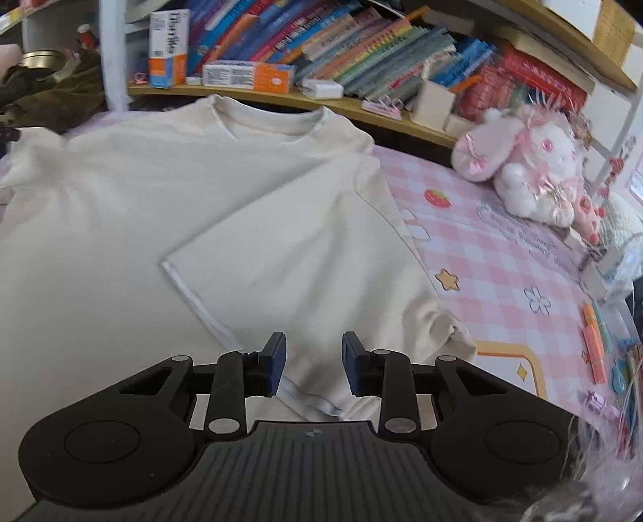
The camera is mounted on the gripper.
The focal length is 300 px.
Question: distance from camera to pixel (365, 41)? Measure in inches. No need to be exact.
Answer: About 15 inches

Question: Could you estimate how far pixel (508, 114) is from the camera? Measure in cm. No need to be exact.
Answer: About 35 centimetres

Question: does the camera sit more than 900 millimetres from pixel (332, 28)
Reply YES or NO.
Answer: NO

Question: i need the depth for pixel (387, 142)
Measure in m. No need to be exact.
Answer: About 0.44 metres

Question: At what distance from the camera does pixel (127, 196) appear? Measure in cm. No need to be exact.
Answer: About 22 centimetres

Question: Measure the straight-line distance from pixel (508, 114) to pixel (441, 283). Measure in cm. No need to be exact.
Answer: About 33 centimetres

